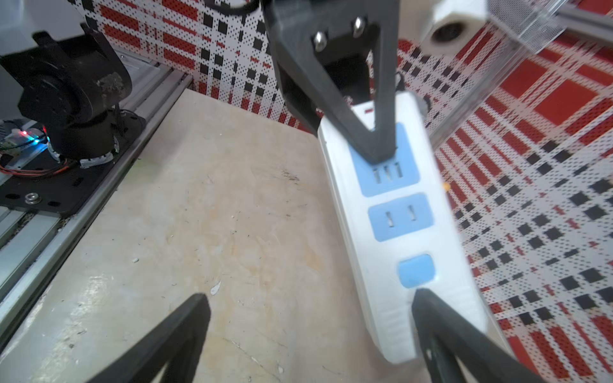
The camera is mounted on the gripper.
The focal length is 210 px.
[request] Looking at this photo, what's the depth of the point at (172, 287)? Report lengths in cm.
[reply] The point at (172, 287) appears at a camera distance of 25.7 cm.
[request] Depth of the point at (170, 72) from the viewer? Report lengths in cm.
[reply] The depth of the point at (170, 72) is 52.7 cm.
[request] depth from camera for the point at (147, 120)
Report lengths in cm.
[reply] The z-distance from the camera to the point at (147, 120) is 39.7 cm.
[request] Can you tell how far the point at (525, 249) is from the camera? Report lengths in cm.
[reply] In camera coordinates, the point at (525, 249) has a depth of 47.2 cm.
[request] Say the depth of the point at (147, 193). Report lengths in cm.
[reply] The point at (147, 193) lies at roughly 31.5 cm from the camera.
